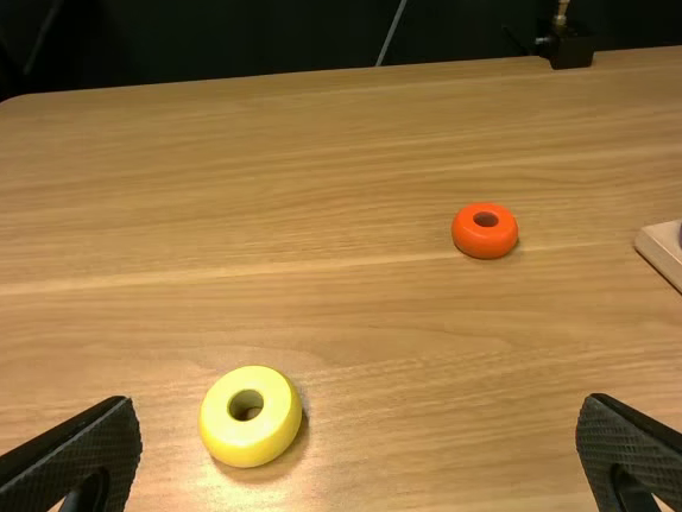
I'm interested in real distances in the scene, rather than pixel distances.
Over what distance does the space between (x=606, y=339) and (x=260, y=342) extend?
0.637ft

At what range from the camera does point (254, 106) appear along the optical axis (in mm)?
513

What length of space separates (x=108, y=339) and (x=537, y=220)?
0.296m

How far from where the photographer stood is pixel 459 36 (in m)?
0.635

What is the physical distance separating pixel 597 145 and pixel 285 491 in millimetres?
380

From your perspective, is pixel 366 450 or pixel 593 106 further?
pixel 593 106

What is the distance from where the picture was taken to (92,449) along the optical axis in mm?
69

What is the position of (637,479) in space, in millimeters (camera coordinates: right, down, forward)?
(42, 32, 64)

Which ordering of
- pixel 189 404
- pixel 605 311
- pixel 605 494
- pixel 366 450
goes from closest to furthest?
pixel 605 494, pixel 366 450, pixel 189 404, pixel 605 311

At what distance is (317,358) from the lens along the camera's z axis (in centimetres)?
25.8

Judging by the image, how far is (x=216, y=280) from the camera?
1.017 feet

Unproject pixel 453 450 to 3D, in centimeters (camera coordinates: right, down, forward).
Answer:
(5.2, 9.0, 21.2)

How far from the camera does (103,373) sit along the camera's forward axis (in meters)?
0.261

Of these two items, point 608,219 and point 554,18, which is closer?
point 608,219

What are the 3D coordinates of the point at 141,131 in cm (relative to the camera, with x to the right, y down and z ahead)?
(-20.6, -12.9, 48.6)

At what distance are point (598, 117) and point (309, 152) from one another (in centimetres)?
28.2

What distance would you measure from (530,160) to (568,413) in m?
0.239

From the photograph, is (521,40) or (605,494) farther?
(521,40)

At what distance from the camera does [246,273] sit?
313 millimetres

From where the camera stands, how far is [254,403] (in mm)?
225

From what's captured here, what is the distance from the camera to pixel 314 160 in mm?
417

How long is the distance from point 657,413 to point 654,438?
192mm

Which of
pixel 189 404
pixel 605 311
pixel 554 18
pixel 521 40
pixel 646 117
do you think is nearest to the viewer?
pixel 189 404
